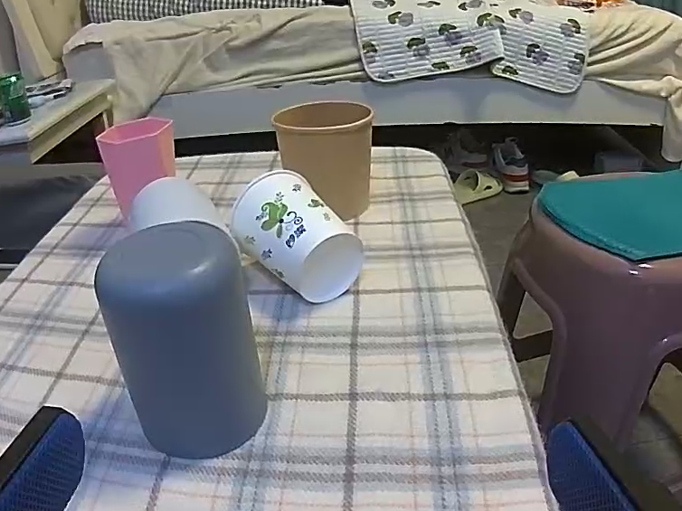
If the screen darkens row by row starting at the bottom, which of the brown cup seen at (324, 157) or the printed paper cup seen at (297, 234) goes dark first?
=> the printed paper cup
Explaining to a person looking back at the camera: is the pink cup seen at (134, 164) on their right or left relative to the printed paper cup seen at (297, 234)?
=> right
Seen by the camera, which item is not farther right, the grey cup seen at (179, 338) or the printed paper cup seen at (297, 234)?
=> the grey cup
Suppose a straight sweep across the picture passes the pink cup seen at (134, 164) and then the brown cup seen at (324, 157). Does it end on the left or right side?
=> right
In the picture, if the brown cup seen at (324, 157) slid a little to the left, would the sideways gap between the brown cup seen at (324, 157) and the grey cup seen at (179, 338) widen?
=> no
